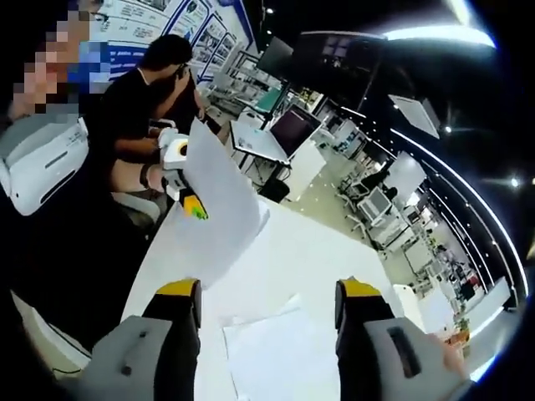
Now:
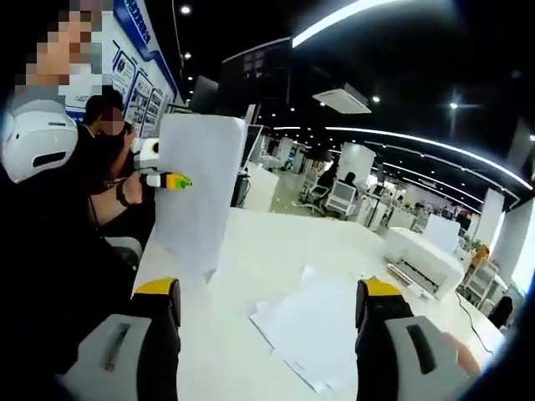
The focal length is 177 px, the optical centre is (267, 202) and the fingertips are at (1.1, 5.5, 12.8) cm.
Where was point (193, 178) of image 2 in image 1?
[209, 213]
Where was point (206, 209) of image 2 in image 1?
[220, 234]
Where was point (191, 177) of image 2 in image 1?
[207, 209]
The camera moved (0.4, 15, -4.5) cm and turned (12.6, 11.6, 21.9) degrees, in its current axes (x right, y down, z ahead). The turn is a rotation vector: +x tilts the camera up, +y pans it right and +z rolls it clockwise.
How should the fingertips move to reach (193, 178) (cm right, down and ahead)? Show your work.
Match in image 1: (209, 213)
Lens distortion: small
Without the rotation = (209, 213) rotated by (-12.6, -11.6, -21.9) degrees = (180, 287)
Shift in y = 287 - 178 = 109 px
Pixels from centre = 287 - 202 = 85 px
Depth = (focal length · move down - pixels from centre · move ahead) / shift = (177 · 15 - 85 · (-4.5)) / 109 = (2655 - (-382.5)) / 109 = 3037.5 / 109 = 27.9 cm
Right of the camera ≈ -12.6 cm
Down from the camera ≈ -4.2 cm
Offset = (right, down, depth) - fingertips = (-12.6, -4.2, 27.9) - (1.1, 5.5, 12.8) = (-13.7, -9.7, 15.1) cm
Between the fingers? no
